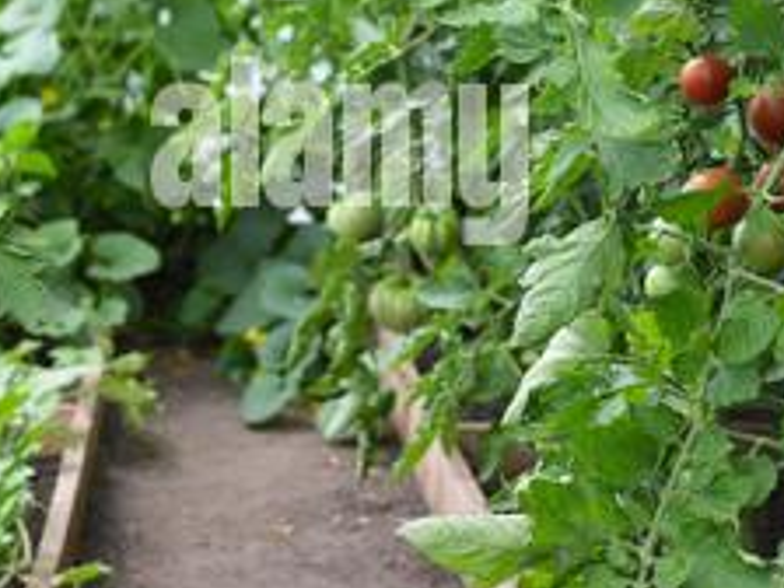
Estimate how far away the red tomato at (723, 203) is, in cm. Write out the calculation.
Edge pixels: (700, 169), (733, 225)
Real span: about 4.5 cm
Apparent span = sqrt((733 - 700)^2 + (225 - 169)^2) = 65 px
Focal length: about 2410 px
Depth = focal length * real span / apparent span = 2410 * 4.5 / 65 = 166.8 cm
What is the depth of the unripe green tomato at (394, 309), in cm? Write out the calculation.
Edge pixels: (394, 280), (395, 333)
Real span: about 6.4 cm
Apparent span = sqrt((395 - 394)^2 + (333 - 280)^2) = 53 px
Depth = focal length * real span / apparent span = 2410 * 6.4 / 53 = 291.0 cm
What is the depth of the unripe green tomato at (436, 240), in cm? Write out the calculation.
Edge pixels: (426, 210), (426, 264)
Real span: about 6.1 cm
Apparent span = 264 - 210 = 54 px
Depth = focal length * real span / apparent span = 2410 * 6.1 / 54 = 272.2 cm
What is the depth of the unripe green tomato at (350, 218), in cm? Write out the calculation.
Edge pixels: (326, 218), (381, 218)
Real span: about 6.2 cm
Apparent span = 381 - 326 = 55 px
Depth = focal length * real span / apparent span = 2410 * 6.2 / 55 = 271.7 cm
